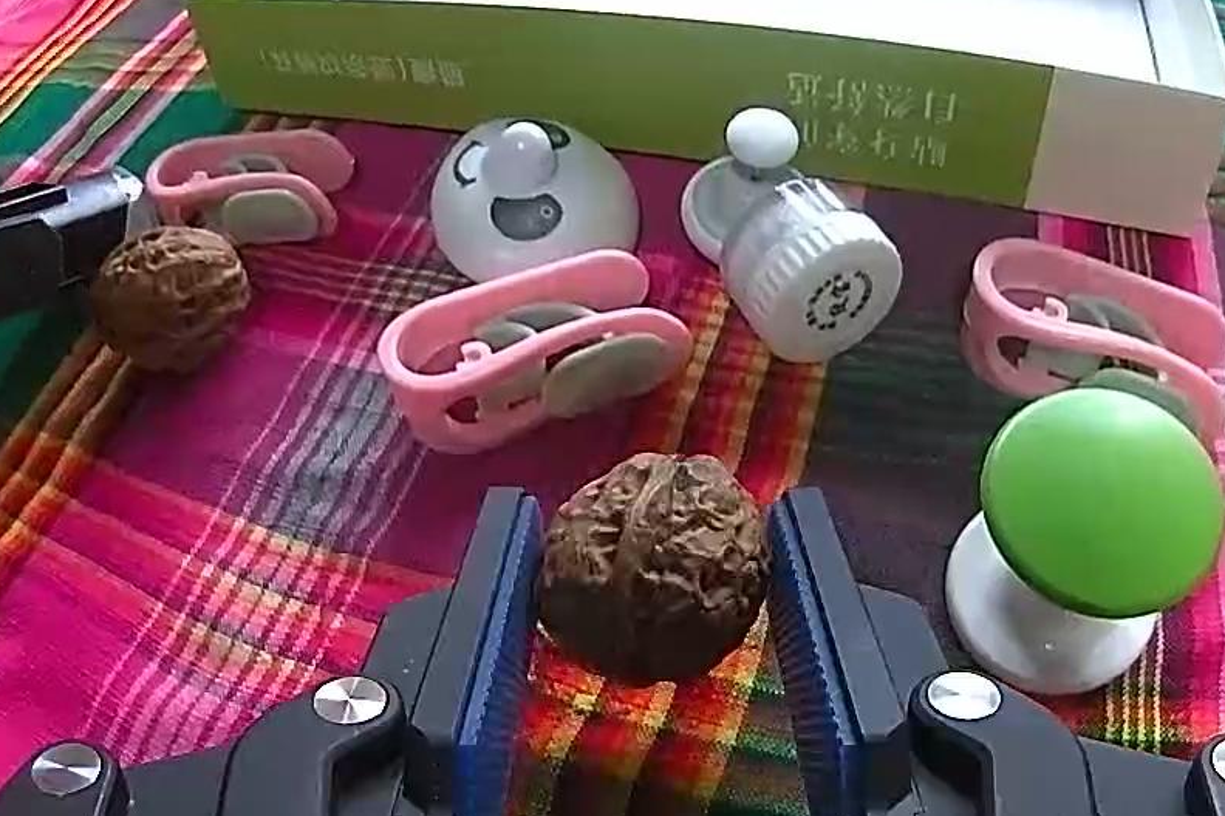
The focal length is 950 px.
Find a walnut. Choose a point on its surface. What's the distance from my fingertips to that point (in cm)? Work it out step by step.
Where the fingertips would meet: pixel (650, 542), depth ≈ 12.9 cm
Walnut: pixel (653, 578), depth ≈ 10.4 cm
Forward = object depth - fingertip depth = 10.4 - 12.9 = -2.5 cm
Right of the fingertips ≈ 0.0 cm
Down from the fingertips ≈ -0.3 cm
Distance = √(forward² + right² + down²) = √((-2.5)² + 0.0² + (-0.3)²) = 2.5 cm
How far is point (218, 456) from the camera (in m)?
0.16
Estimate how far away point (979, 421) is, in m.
0.15
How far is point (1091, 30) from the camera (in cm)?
22.8
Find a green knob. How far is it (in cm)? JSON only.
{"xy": [1100, 495], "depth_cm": 10.6}
